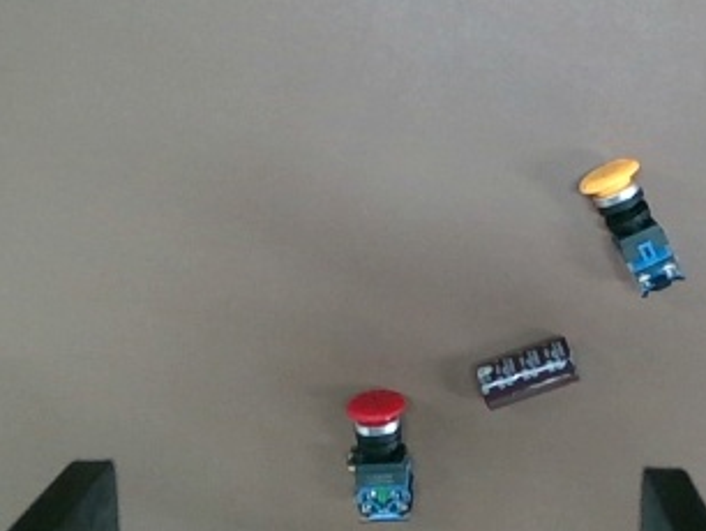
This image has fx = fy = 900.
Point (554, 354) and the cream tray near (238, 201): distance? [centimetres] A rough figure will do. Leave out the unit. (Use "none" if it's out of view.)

none

Need depth of point (63, 213) from the camera. [centimetres] A rough figure will do. Leave out the unit.

61

Figure out whether the yellow button or point (439, 497) is nearer the camera. (Use "none" if it's out of view.)

yellow button

Work out how far the small dark cylinder is from the camera's viewpoint. [centimetres] A rough figure will do. Leave out the unit. (Use "none" if it's out of view.)

56

depth of the red button
[centimetres] A rough figure will do. Leave out the unit. (Use "none" if it's out of view.)

59

Point (243, 414) — depth? [centimetres] A rough figure will do. Leave out the unit.

62

